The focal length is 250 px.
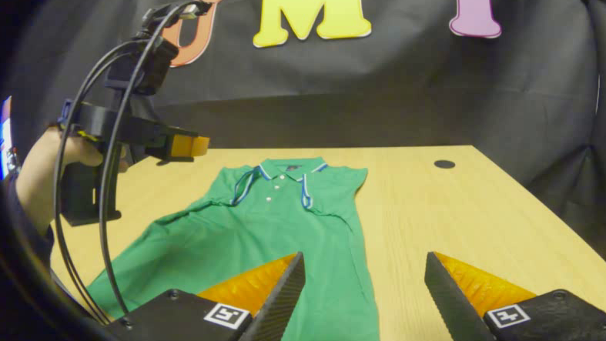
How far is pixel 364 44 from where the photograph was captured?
21.28 inches

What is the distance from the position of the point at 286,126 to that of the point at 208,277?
53.1cm

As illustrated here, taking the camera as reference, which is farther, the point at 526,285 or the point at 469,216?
the point at 469,216

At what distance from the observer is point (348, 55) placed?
567 mm

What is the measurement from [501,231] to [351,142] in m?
0.495

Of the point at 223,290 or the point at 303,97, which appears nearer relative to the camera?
the point at 223,290

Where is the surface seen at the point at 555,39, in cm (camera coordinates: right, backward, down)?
(67.3, -29.7, -41.4)

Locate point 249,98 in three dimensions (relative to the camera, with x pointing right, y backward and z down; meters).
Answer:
(-0.168, -0.696, -0.237)

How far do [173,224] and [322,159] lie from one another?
1.277 feet

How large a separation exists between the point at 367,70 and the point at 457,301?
0.612 m

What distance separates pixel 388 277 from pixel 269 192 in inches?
11.91

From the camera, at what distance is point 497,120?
512 millimetres

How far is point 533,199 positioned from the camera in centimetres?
31.6

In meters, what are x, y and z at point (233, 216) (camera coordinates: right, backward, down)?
(-0.128, -0.426, 0.094)

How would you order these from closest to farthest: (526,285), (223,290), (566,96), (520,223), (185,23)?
(223,290) < (526,285) < (520,223) < (566,96) < (185,23)

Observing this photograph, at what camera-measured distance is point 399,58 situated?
52.3cm

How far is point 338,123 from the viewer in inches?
26.46

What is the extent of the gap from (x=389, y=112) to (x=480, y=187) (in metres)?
0.335

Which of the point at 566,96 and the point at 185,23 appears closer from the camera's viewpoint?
the point at 566,96

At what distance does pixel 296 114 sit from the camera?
26.97 inches

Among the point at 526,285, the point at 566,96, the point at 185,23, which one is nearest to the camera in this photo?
the point at 526,285

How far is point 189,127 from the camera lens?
80.8 centimetres

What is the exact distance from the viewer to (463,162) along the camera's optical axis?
1.696ft
